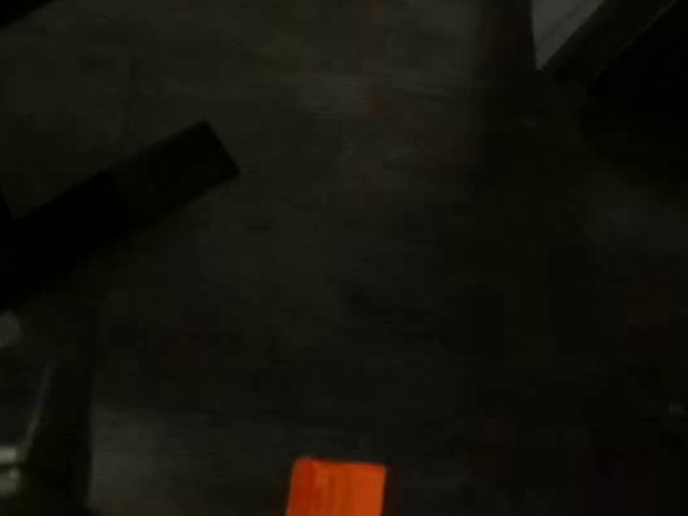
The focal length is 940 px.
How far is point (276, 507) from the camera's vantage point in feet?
3.683

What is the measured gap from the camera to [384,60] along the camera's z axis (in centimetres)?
133.2

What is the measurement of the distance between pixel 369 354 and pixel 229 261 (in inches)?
8.39

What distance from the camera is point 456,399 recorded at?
3.991 ft

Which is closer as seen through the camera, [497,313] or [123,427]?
[123,427]

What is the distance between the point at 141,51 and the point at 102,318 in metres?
0.374

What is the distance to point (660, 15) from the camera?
1129 millimetres

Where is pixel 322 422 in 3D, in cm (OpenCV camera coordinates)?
(-2.8, 20.3, 116.6)

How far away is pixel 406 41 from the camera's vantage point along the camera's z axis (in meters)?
1.348

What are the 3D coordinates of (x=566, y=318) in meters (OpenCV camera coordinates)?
(0.279, 0.080, 1.283)

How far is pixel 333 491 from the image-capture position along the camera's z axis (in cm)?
25.2

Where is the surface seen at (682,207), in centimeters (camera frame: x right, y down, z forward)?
(44.2, -6.5, 136.9)

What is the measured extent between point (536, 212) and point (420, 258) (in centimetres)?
17.5

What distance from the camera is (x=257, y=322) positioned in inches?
46.48

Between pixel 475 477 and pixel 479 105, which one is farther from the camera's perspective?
pixel 479 105

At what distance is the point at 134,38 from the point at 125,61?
36mm

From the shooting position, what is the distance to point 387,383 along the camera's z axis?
1.201 metres

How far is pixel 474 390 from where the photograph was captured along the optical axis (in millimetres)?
1225

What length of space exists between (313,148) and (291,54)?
5.52 inches

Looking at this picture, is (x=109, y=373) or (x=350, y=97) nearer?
(x=109, y=373)

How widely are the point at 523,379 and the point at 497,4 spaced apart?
53.3 cm
